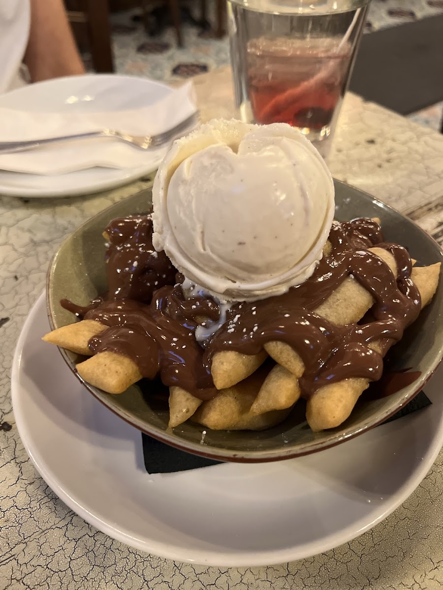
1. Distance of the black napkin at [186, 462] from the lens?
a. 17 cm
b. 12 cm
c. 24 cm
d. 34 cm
c.
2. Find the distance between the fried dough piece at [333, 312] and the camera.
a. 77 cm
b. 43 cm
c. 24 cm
c.
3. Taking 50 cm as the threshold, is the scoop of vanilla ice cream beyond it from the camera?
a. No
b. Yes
a.
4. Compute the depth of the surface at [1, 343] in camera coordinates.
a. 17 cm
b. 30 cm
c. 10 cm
b.
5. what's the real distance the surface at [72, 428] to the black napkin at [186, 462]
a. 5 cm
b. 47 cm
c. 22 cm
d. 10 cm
a.
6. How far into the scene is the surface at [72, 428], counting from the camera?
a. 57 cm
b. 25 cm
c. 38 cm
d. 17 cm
b.
